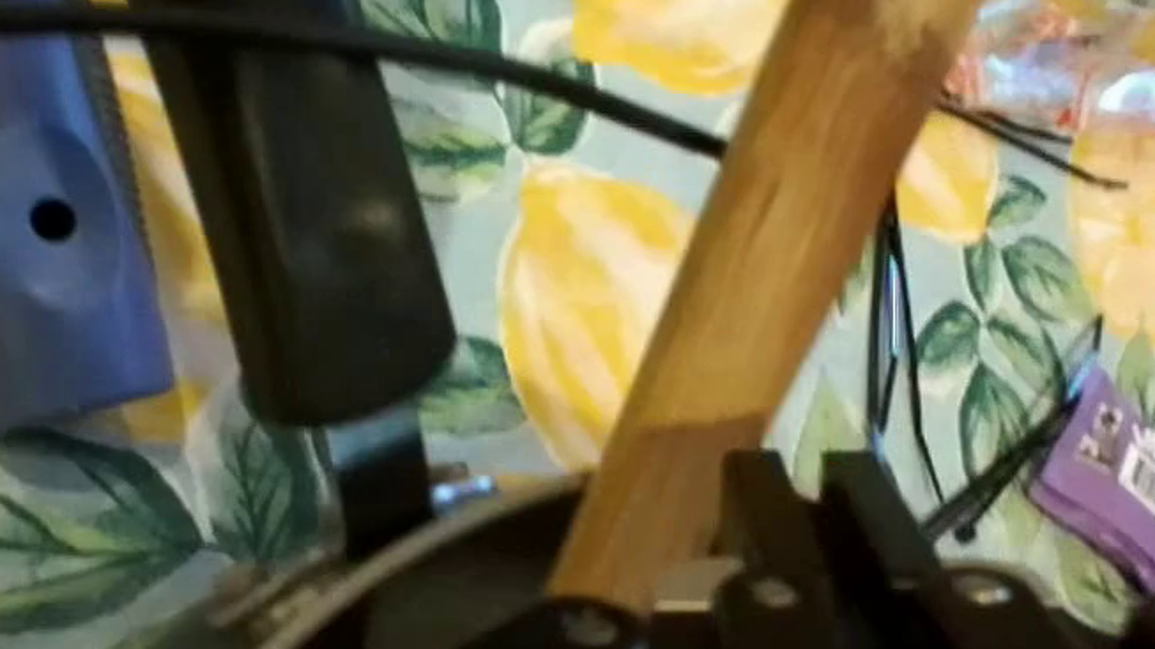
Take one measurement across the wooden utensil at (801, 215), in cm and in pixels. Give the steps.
Physical size ≈ 2.2 cm
Endpoints: (717, 177), (865, 244)
Size in the image = √((865 − 717)² + (244 − 177)²) = 162 px
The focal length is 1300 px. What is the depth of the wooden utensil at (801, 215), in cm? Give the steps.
Distance = focal length × physical size ÷ size in the image = 1300 × 2.2 ÷ 162 = 17.7 cm
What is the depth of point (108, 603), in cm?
22.4
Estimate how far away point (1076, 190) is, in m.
0.393
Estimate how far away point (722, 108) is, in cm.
32.2
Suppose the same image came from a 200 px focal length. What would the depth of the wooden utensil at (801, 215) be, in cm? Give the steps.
Distance = focal length × physical size ÷ size in the image = 200 × 2.2 ÷ 162 = 2.7 cm
